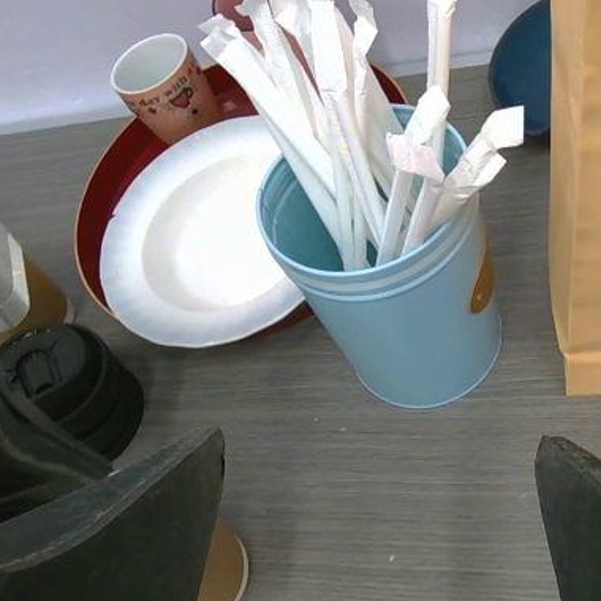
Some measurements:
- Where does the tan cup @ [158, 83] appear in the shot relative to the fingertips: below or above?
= above
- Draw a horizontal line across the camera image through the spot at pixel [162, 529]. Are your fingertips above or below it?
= above
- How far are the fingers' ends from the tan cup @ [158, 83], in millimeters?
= 436
